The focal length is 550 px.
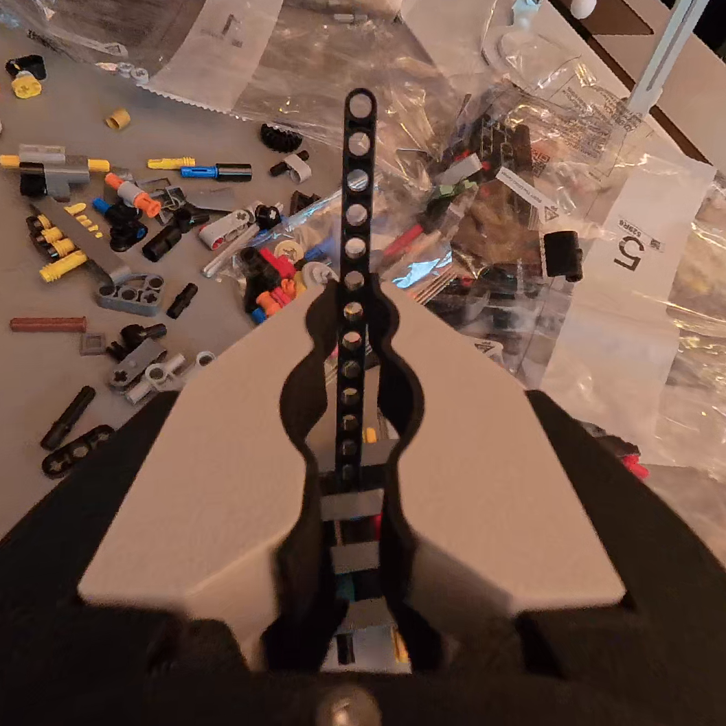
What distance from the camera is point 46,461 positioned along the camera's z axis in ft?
0.571

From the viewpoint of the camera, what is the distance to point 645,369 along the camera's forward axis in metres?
0.207

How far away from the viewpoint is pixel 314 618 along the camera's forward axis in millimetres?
173

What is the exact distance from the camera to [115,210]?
0.730ft

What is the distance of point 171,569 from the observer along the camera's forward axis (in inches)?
2.62

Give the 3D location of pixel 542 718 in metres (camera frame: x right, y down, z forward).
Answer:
(0.016, 0.032, 0.051)

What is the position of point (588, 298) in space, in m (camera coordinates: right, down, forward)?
(0.096, -0.028, 0.238)

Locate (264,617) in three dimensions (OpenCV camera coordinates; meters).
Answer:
(-0.013, 0.033, 0.073)

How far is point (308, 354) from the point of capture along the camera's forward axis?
10.3 cm

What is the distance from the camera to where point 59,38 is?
0.253m

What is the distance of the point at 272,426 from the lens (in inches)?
3.42

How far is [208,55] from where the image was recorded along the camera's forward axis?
0.939 ft
